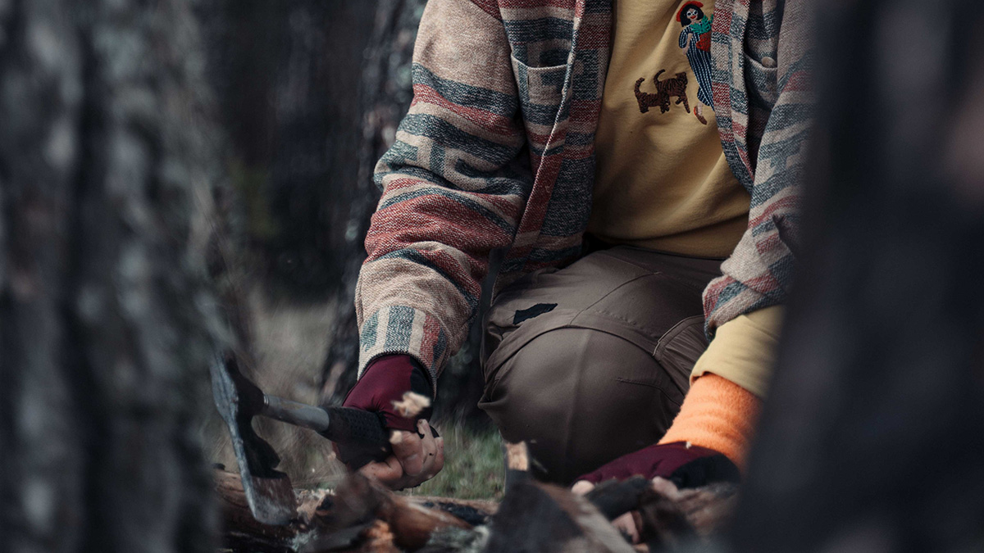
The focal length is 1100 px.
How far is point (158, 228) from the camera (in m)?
0.99
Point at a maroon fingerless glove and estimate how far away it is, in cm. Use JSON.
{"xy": [670, 465], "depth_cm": 112.3}
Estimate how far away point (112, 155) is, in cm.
96.7
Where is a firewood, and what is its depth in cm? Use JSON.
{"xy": [550, 523], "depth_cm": 94.1}
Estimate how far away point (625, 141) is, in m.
1.75
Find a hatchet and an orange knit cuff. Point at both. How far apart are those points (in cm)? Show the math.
Hatchet: at (262, 455), depth ≈ 114.6 cm
Orange knit cuff: at (717, 417), depth ≈ 120.6 cm
Difference in the image plane ≈ 48.4 cm
Depth difference = 120.6 - 114.6 = 6.0 cm
Total distance = sqrt(difference in the image plane^2 + depth difference^2) = sqrt(48.4^2 + 6.0^2) = 48.8 cm
